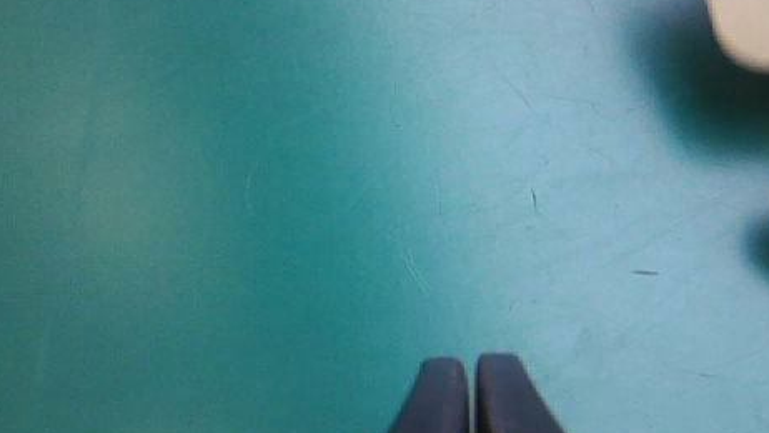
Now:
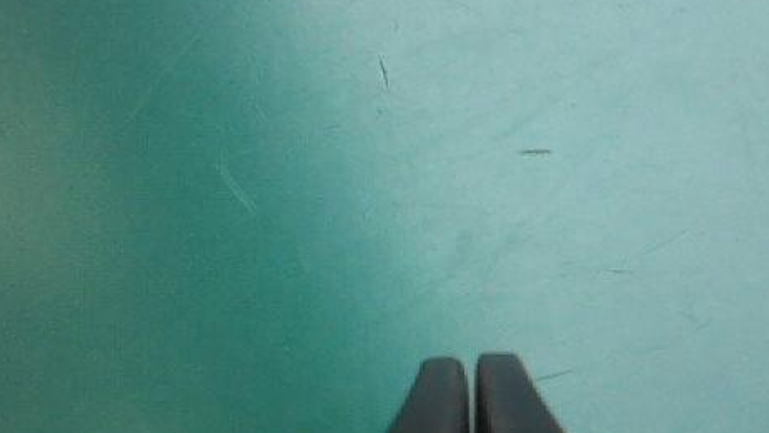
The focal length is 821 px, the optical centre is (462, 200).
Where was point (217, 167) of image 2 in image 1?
[404, 258]
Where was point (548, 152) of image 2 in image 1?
[656, 274]
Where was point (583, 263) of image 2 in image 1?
[676, 365]
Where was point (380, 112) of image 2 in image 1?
[528, 228]
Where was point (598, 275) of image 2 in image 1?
[687, 376]
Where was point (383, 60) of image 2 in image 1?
[534, 189]
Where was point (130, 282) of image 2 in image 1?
[335, 337]
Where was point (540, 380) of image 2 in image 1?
out of view
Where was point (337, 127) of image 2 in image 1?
[495, 237]
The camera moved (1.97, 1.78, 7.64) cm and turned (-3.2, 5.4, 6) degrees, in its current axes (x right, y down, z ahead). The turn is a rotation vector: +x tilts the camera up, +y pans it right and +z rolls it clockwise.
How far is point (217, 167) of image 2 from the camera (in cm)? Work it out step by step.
Match in image 1: (404, 258)
Lens distortion: small
Corrected for the turn = (404, 258) rotated by (3.2, -5.4, -6) degrees = (330, 222)
Disparity in x = 330 - 217 = 113 px
Pixels from centre = 330 - 462 = -132 px
Depth = (focal length * move right - pixels from centre * move ahead) / disparity = (821 * 1.97 - (-132) * 7.64) / 113 = (1617.37 - (-1008.48)) / 113 = 2625.85 / 113 = 23.2 cm
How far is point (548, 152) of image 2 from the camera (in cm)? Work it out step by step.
Match in image 1: (656, 274)
Lens distortion: small
Corrected for the turn = (656, 274) rotated by (3.2, -5.4, -6) degrees = (580, 211)
Disparity in y = 211 - 152 = 59 px
Pixels from centre = 211 - 200 = 11 px
Depth = (focal length * move down - pixels from centre * move ahead) / disparity = (821 * 1.78 - 11 * 7.64) / 59 = (1461.38 - 84.04) / 59 = 1377.34 / 59 = 23.3 cm
